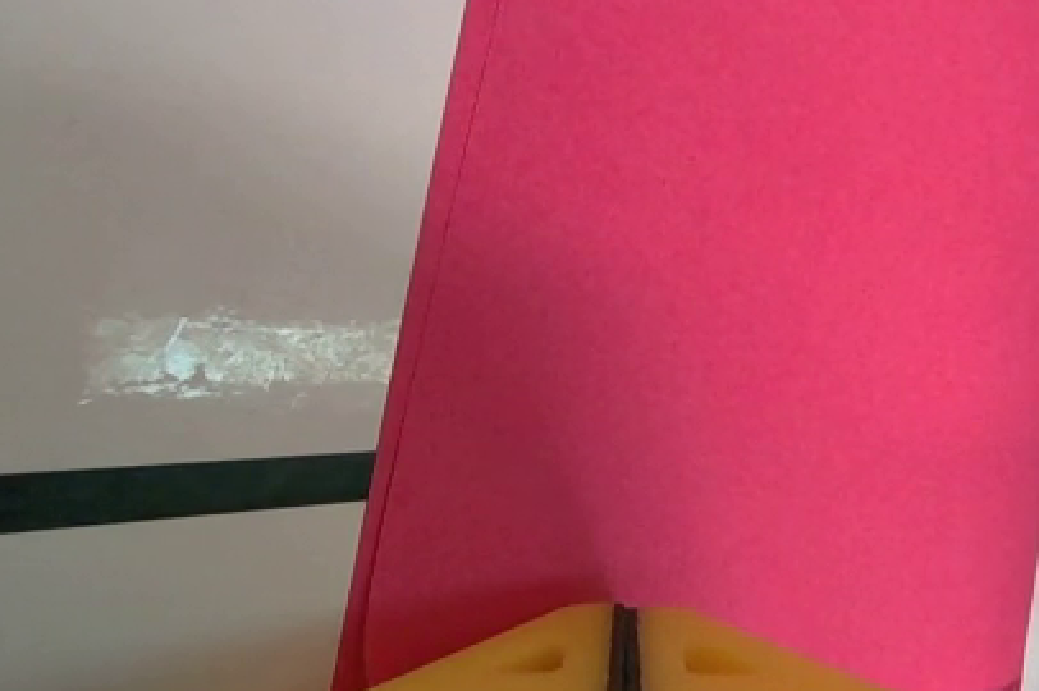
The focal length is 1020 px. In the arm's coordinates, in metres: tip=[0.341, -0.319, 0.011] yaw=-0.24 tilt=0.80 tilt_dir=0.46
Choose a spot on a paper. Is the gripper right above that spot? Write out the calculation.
Paper: at (743, 231)
Where the gripper would land: (602, 644)
Offset right in the picture ≈ 0.017 m
Offset up in the picture ≈ 0.040 m
Picture right, in the arm's axes = (cos(yaw), sin(yaw)) = (cos(-0.24), sin(-0.24)) = (0.971, -0.238)
Picture up, in the arm's axes = (-sin(yaw), cos(yaw)) = (0.238, 0.971)
Move = offset right × picture right + offset up × picture up = 0.017 × (0.971, -0.238) + 0.040 × (0.238, 0.971) = (0.026, 0.035) m
New position = tip + move = (0.341, -0.319) + (0.026, 0.035) = (0.367, -0.284) m
Distance to move = √(0.026² + 0.035²) = 0.044 m
Lined up (within 0.02 m)? 0.044 ≥ 0.02, so no
